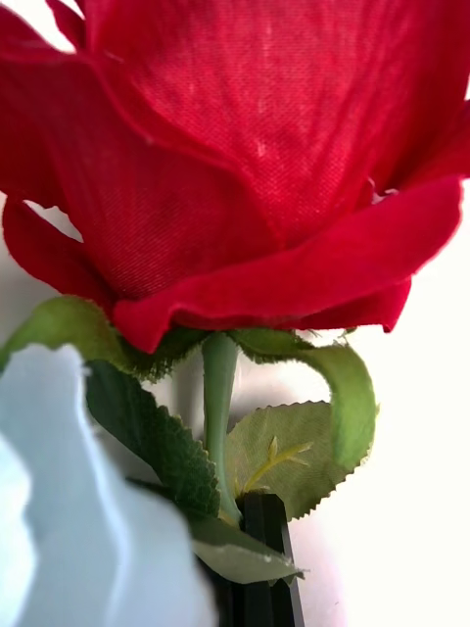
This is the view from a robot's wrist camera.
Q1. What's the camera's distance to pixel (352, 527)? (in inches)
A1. About 4.3 in

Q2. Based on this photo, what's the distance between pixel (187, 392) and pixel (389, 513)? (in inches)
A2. About 2.6 in

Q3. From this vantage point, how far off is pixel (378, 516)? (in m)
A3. About 0.108 m

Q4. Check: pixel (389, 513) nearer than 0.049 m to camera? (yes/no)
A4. No

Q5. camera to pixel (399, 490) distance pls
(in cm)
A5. About 10.9 cm

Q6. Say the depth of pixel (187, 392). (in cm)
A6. About 10.3 cm

